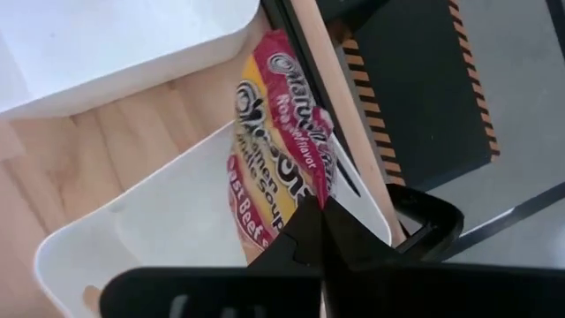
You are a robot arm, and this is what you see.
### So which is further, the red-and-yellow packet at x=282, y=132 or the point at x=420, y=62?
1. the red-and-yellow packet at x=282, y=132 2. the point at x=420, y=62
2. the point at x=420, y=62

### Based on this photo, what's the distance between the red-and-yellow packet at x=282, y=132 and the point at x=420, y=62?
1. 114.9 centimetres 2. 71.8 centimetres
1. 114.9 centimetres

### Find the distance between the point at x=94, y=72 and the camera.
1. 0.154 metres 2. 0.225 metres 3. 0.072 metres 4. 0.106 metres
2. 0.225 metres

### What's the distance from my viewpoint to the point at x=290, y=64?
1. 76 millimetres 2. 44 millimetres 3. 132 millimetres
3. 132 millimetres

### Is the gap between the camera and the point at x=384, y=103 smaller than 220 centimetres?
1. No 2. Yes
2. Yes

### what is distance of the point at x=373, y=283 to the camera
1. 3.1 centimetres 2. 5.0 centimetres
2. 5.0 centimetres

